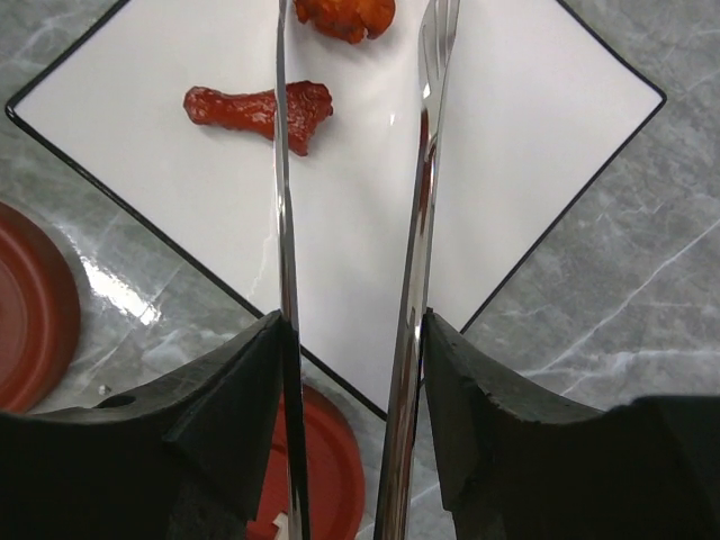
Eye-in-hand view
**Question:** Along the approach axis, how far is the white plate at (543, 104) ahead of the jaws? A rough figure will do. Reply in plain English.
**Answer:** 0.12 metres or so.

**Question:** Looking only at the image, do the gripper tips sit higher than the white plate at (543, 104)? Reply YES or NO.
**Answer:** NO.

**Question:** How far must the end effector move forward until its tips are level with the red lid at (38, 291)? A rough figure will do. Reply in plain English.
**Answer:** Approx. 0.03 metres.

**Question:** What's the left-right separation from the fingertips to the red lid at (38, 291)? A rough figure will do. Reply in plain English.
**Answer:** It's 0.14 metres to the left.

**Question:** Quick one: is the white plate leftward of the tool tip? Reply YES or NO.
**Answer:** NO

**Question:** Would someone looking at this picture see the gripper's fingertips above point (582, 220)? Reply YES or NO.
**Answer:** NO.

